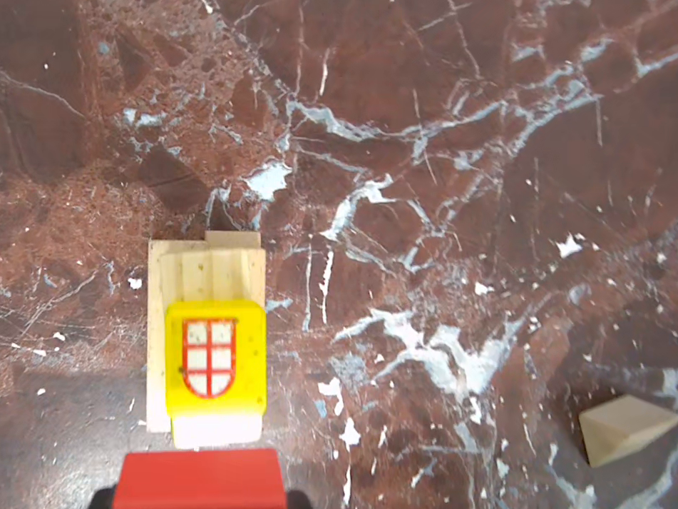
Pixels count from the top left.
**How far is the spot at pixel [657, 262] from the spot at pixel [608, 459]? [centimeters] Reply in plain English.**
Somewhere around 9.8 cm.

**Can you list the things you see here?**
Pale wooden pieces, a yellow block, a red part, a stone surface

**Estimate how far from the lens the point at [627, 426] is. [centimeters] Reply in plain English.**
It's 27.5 cm away.

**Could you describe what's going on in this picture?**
The camera looks down on a reddish-brown stone surface with pale veins. Pale wooden pieces are stacked with a yellow block on the left, and another pale wooden piece sits alone at the lower right. A red part with dark bits at its sides pokes in at the bottom edge.

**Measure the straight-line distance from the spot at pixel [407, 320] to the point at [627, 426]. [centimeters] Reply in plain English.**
Roughly 11.3 cm in a straight line.

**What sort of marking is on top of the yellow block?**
It has a red-outlined window with white panes and a rounded bottom.

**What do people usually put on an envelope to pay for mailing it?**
A postage stamp

